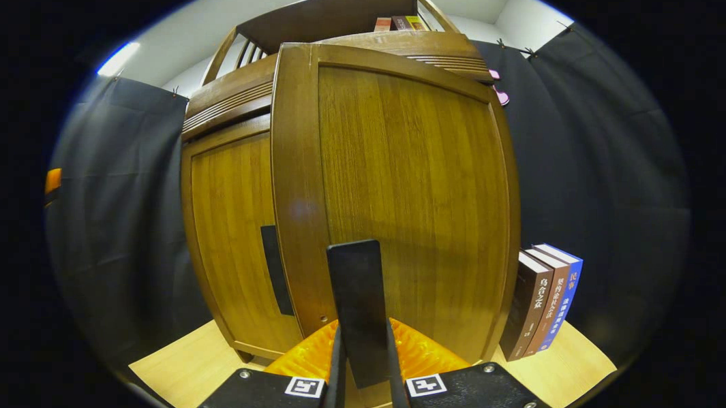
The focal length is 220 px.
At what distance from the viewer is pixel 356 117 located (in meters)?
0.165

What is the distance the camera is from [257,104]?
0.932 ft

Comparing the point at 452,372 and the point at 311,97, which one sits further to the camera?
the point at 311,97

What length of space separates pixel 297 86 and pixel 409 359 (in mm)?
214

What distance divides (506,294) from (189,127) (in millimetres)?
644

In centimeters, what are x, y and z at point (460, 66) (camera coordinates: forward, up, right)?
(23.8, 23.5, 14.4)

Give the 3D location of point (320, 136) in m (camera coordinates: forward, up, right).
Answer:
(0.151, 0.056, -0.031)

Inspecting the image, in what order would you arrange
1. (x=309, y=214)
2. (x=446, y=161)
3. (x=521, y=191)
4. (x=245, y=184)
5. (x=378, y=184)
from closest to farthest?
(x=309, y=214), (x=378, y=184), (x=446, y=161), (x=245, y=184), (x=521, y=191)

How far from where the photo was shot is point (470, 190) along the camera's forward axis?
214mm

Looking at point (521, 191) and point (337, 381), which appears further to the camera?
point (521, 191)

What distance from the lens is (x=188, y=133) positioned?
300mm

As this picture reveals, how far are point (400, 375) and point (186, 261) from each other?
1.050 meters

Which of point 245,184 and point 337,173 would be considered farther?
point 245,184

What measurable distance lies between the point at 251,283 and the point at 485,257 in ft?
1.160

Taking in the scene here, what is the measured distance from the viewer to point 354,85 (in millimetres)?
164

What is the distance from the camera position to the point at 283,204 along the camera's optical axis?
0.458 ft

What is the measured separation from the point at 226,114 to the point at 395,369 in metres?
0.425

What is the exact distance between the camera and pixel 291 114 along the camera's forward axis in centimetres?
14.0

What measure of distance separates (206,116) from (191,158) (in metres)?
0.093

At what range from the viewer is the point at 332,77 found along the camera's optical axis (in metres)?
0.155

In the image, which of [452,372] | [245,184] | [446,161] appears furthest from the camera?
[245,184]

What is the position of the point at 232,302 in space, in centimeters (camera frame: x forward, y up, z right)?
(31.9, -20.6, -24.7)

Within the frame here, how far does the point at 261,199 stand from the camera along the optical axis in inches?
11.63
